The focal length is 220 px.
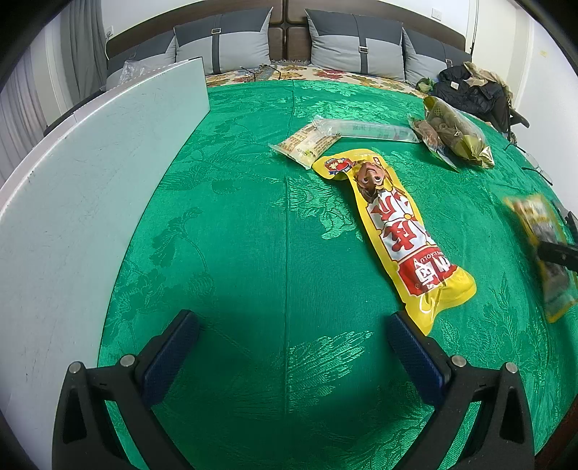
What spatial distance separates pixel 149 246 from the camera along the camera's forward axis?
14.4 cm

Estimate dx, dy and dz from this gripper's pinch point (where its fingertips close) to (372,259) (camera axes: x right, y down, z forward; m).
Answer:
(0.053, -0.027, 0.008)

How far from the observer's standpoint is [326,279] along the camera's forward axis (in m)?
0.131

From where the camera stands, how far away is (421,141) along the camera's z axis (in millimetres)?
247

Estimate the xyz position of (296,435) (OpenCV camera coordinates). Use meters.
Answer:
(0.002, 0.089, 0.079)

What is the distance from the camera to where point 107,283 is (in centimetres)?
11.5

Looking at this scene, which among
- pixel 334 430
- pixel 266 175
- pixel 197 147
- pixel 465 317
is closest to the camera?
pixel 334 430

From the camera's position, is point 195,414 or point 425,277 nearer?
point 195,414

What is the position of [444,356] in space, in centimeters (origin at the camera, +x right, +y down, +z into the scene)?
(6.0, 4.2, 6.5)

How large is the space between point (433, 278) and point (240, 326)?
0.367 ft

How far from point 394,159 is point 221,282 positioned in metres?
0.211

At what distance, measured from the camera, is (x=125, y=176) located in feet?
0.441

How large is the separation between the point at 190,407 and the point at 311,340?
0.075m

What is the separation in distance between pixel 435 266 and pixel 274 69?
3.879 feet

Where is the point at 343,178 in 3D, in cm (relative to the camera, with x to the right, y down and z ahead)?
(4.2, -5.7, 17.5)

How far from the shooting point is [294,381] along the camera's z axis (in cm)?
9.6

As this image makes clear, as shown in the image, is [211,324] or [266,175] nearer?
[211,324]

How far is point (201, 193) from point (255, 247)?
0.257 feet

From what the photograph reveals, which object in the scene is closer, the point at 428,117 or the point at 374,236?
the point at 374,236

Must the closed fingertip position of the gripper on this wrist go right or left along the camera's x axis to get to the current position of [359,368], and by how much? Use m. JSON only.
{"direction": "right", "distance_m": 0.035}

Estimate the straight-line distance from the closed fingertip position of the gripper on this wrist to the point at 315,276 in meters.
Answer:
0.023

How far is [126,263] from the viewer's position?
13.5 centimetres

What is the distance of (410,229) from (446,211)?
0.082 metres

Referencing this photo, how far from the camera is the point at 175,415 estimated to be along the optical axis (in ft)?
0.264

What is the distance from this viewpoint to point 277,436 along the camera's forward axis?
7.9cm

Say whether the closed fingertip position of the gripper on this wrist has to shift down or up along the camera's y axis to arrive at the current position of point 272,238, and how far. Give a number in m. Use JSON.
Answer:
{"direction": "up", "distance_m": 0.042}

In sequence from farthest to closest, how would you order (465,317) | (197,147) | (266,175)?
(197,147), (266,175), (465,317)
